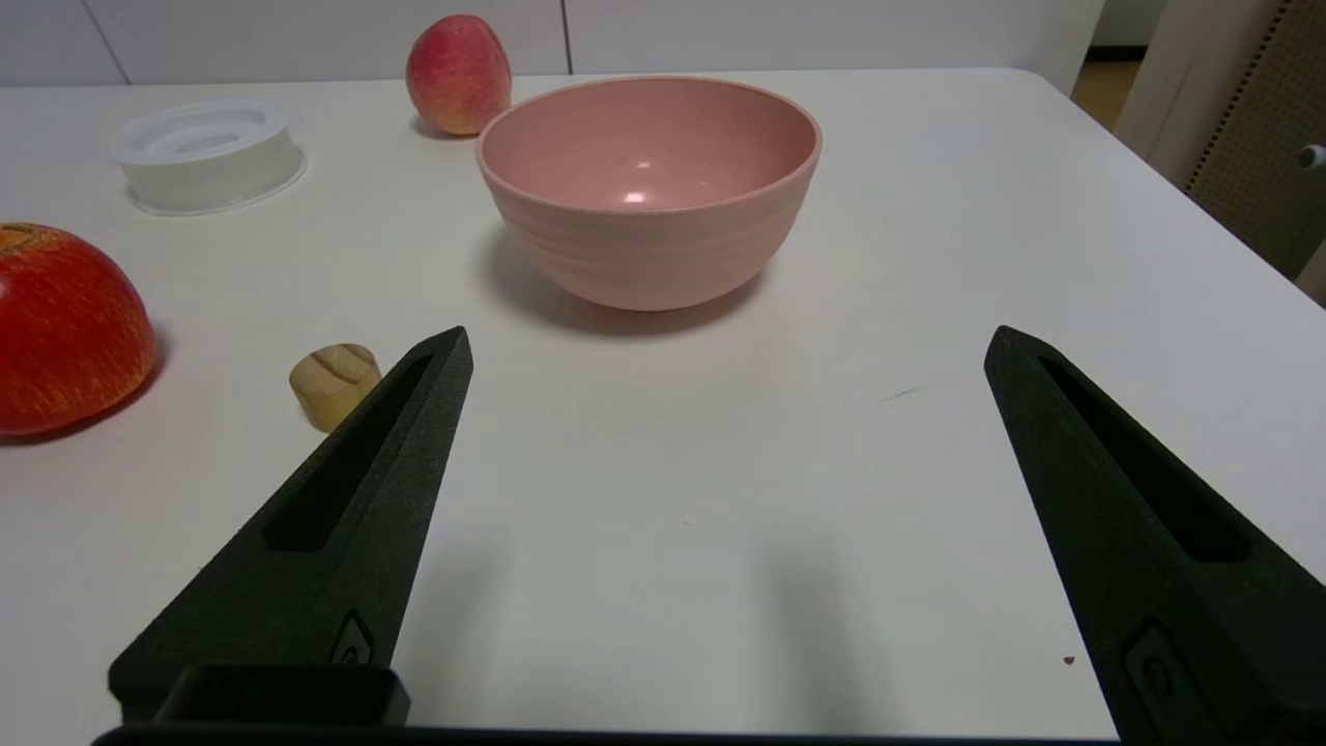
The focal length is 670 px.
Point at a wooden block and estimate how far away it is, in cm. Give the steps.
Pixel: (335, 382)
Endpoints: (303, 409), (362, 347)
Size in the image = sqrt((362 - 303)^2 + (409 - 347)^2) = 86 px
Actual size ≈ 3.2 cm
Depth = focal length * actual size / size in the image = 670 * 3.2 / 86 = 24.9 cm
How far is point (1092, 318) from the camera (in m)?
0.31
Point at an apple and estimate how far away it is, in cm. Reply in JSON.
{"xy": [64, 324], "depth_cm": 24.9}
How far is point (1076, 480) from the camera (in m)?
0.09
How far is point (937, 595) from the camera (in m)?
0.21
